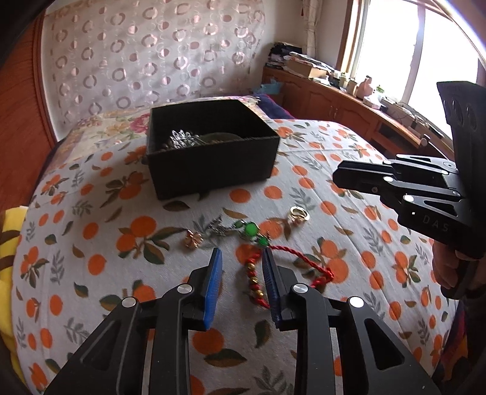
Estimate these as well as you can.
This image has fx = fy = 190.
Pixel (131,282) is 0 in above the table.
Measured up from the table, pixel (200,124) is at 1 in.
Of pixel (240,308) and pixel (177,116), pixel (240,308) is lower.
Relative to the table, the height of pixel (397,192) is 3 in.
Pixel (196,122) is 1 in above the table.
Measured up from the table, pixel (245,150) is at 2 in.
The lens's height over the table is 5 in.
